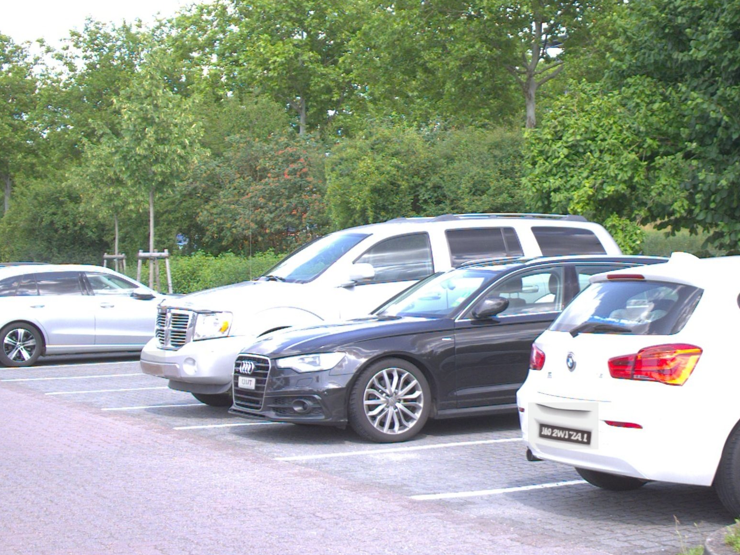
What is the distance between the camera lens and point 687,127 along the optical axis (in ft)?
73.7

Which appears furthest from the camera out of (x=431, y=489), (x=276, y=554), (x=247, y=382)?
(x=247, y=382)

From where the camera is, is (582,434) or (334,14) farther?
(334,14)

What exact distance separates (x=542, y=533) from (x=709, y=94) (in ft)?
46.8

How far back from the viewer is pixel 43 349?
2370 cm

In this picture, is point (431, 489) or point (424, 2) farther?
point (424, 2)

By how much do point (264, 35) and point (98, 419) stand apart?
144 ft

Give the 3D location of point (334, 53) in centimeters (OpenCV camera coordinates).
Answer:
(-124, -791, 5857)

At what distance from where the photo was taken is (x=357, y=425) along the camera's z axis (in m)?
12.9

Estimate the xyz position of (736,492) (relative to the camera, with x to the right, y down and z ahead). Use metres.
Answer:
(1.90, 1.11, 8.49)

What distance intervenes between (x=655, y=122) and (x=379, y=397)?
10.5 metres

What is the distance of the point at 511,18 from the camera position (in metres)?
44.3

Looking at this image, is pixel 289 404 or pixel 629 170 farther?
pixel 629 170

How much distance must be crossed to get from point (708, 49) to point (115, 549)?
1448cm

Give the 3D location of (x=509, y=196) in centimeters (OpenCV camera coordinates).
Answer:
(263, -151, 3091)

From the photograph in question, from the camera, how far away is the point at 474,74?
143 feet

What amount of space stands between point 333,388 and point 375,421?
427 mm

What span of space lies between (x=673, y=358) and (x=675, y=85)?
15.8 m

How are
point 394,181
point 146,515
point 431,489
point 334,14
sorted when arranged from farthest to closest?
point 334,14 > point 394,181 > point 431,489 > point 146,515

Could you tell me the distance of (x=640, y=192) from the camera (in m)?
21.9

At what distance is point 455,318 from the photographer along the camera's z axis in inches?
527

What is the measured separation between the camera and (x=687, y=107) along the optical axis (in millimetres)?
23150

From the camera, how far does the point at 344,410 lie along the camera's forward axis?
1280 cm
